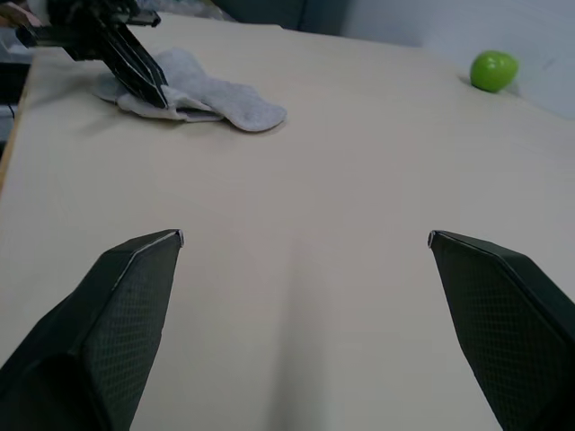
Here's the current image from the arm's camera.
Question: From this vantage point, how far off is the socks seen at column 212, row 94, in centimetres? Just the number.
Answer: 34.6

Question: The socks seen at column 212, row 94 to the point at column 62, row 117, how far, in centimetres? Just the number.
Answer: 13.1

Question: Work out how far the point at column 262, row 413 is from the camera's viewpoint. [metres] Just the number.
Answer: 0.137

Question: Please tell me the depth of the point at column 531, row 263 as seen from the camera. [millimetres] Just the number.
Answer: 71

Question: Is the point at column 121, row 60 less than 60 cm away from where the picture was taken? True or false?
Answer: True.

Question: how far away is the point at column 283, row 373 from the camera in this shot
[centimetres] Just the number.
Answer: 15.1

